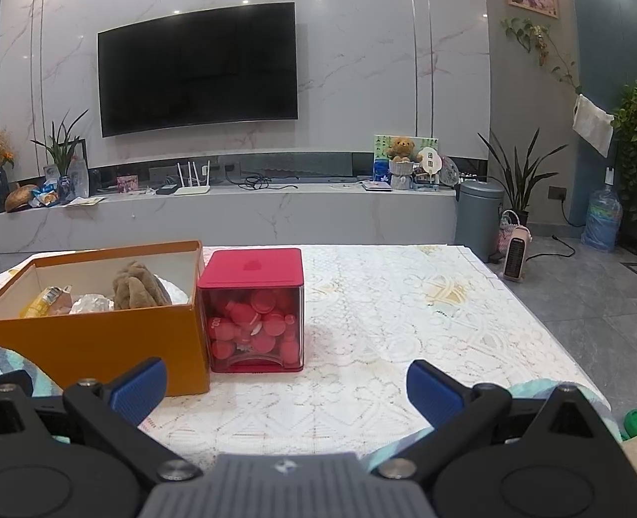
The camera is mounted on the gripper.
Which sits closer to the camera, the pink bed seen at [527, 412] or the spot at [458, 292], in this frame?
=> There isn't a pink bed in this view.
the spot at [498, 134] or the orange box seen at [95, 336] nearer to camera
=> The orange box seen at [95, 336].
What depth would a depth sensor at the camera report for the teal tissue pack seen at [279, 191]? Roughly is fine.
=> The camera can't see the teal tissue pack from here.
